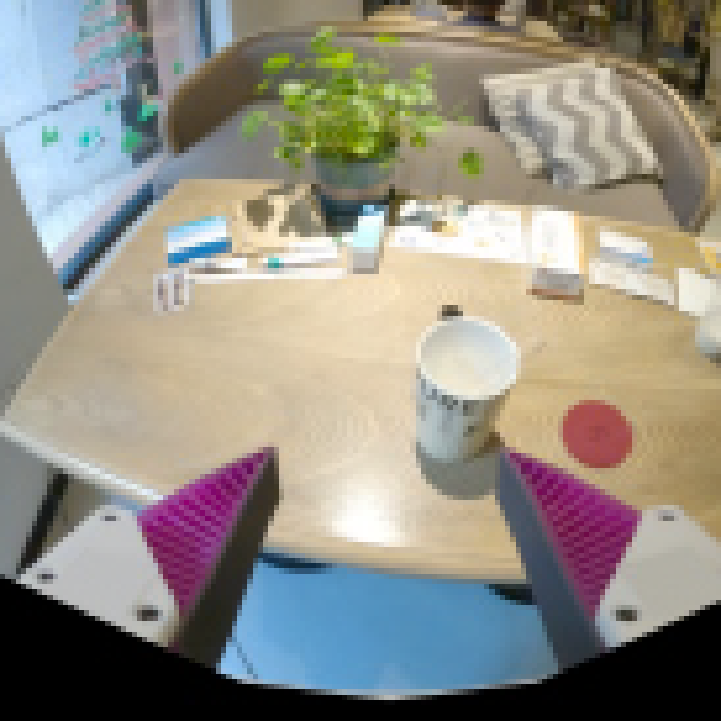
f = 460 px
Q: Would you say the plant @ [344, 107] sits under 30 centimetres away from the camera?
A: no
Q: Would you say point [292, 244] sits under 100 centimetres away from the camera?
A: yes
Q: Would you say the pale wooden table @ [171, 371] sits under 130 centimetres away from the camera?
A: yes
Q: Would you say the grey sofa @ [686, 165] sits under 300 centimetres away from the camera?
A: yes
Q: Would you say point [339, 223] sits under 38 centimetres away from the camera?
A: no
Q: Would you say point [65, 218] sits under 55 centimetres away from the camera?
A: no
